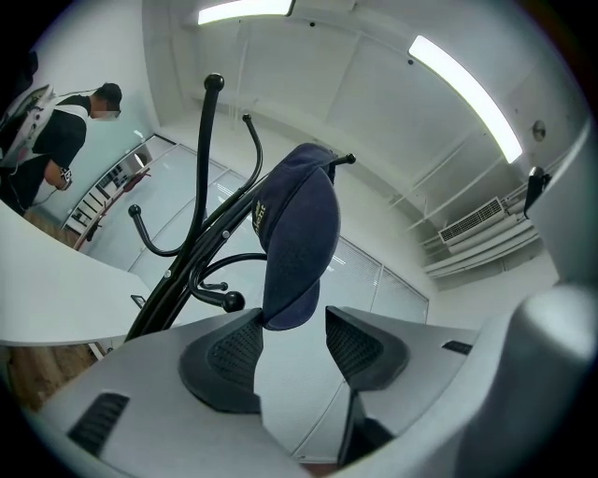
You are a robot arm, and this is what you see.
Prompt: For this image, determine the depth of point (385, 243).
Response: About 62.5 inches from the camera.

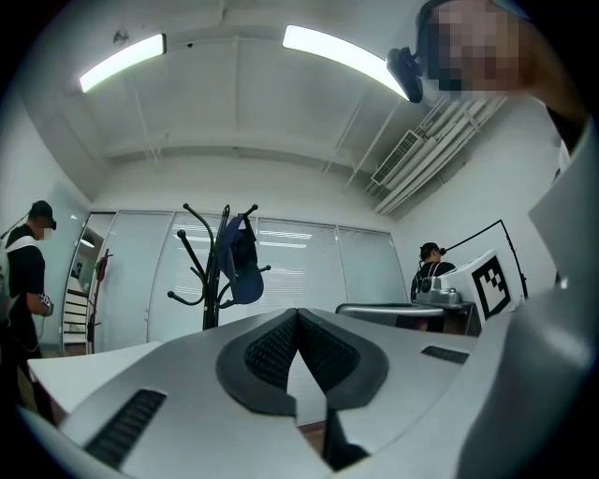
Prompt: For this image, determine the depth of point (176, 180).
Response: About 60.4 inches from the camera.

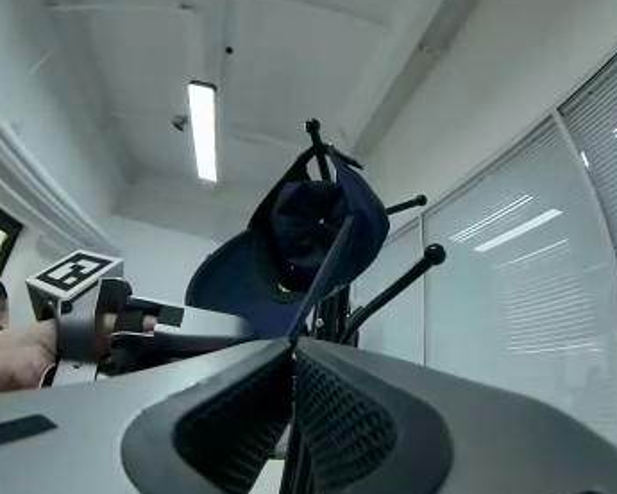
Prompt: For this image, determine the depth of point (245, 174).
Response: About 126.9 inches from the camera.

